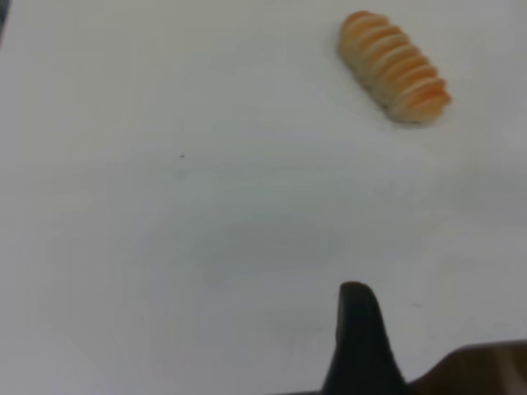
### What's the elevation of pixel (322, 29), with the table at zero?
0.0 cm

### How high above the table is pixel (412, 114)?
2.6 cm

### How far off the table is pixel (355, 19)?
3.4 cm

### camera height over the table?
42.9 cm

